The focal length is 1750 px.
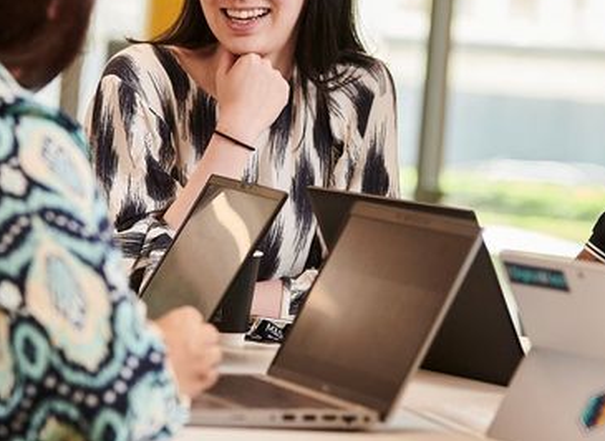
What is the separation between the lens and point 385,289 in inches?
87.2

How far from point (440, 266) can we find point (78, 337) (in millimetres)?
599

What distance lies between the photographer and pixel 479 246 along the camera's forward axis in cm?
221

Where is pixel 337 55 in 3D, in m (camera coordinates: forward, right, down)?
(3.54, 0.07, -0.33)

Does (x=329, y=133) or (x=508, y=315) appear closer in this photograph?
(x=508, y=315)

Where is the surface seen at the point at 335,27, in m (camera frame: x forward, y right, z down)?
(3.52, 0.07, -0.39)

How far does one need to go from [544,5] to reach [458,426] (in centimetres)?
745

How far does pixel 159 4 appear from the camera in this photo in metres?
6.99

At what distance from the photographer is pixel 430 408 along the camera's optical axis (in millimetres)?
2306

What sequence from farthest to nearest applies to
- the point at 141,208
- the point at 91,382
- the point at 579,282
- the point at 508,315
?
the point at 141,208
the point at 508,315
the point at 579,282
the point at 91,382

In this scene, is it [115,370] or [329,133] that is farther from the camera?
[329,133]

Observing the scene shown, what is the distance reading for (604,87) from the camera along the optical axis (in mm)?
9585

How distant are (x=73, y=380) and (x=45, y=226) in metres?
0.15

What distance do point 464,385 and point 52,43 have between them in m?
0.93

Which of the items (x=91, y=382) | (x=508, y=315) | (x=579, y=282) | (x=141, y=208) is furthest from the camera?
(x=141, y=208)

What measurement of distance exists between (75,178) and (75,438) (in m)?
0.25

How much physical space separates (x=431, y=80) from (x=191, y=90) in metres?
6.06

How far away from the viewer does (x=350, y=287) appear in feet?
7.51

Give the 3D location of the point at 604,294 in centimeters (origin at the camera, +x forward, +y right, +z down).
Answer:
(202, 35, 8)

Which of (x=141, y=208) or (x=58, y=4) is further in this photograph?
(x=141, y=208)

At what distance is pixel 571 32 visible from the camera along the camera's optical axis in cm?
952

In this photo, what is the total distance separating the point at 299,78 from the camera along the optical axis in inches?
137

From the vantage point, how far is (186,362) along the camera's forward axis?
6.57 feet
